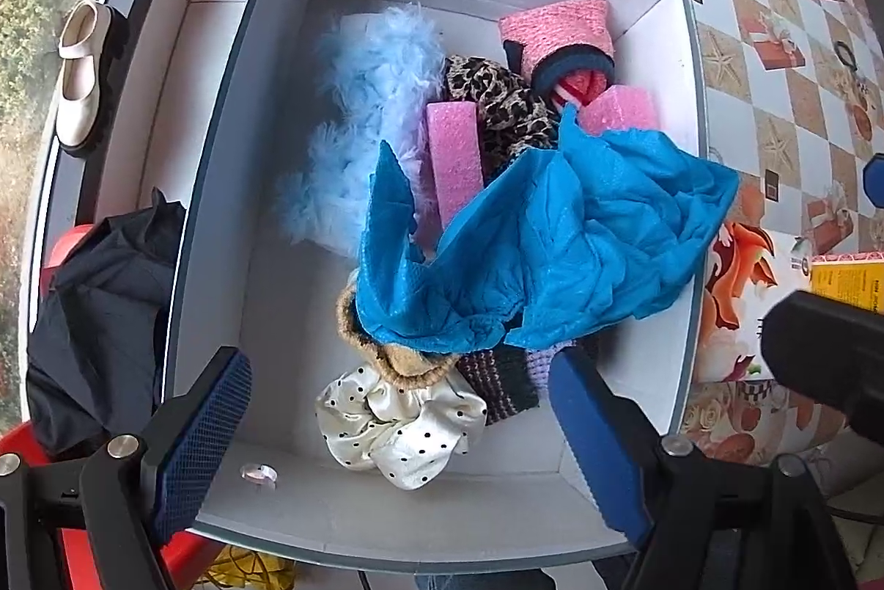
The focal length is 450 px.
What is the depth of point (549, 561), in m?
0.143
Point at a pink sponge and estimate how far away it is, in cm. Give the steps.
Position in the image: (452, 122)
Edge pixels: (432, 165), (481, 161)
Apparent span = √((481 − 432)² + (165 − 161)²) = 49 px
True span ≈ 2.1 cm
Distance from the camera = focal length × true span / apparent span = 450 × 2.1 / 49 = 19.3 cm
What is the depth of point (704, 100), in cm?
16.6
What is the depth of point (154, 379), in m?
0.374
